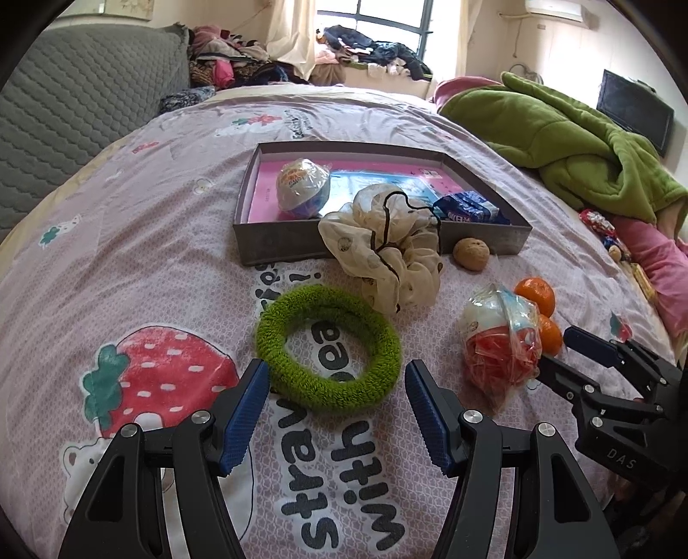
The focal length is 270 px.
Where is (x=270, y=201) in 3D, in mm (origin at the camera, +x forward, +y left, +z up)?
(258, 72, 97)

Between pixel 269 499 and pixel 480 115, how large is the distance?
3.131 feet

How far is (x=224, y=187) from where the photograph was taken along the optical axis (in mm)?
276

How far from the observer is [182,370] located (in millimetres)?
127

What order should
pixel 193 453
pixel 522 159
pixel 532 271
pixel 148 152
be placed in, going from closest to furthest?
1. pixel 193 453
2. pixel 532 271
3. pixel 148 152
4. pixel 522 159

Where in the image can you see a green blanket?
(568, 133)

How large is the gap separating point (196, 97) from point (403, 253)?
1.318 metres

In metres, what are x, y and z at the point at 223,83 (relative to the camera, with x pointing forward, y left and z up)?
(1.142, 0.727, 1.320)

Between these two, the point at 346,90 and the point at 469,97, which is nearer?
the point at 469,97

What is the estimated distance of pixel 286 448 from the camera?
113 millimetres

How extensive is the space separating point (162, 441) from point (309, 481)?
0.071 m

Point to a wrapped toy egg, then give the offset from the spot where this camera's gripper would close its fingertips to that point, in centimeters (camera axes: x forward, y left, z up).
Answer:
(303, 186), offset (6.8, 2.9, 12.2)

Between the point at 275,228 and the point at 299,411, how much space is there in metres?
0.125

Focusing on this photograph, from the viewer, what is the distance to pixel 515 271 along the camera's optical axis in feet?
0.739

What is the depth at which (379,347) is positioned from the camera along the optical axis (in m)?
0.132

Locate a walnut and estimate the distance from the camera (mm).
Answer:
(472, 254), 204 mm

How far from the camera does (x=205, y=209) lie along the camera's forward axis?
24.2cm

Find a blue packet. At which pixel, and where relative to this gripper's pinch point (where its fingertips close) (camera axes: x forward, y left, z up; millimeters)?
(467, 211), offset (109, -130, 120)

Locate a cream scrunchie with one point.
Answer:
(387, 254)

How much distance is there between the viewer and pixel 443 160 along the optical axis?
0.376 m

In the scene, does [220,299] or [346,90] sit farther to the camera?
[346,90]

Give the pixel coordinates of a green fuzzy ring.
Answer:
(329, 344)

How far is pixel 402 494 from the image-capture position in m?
0.101
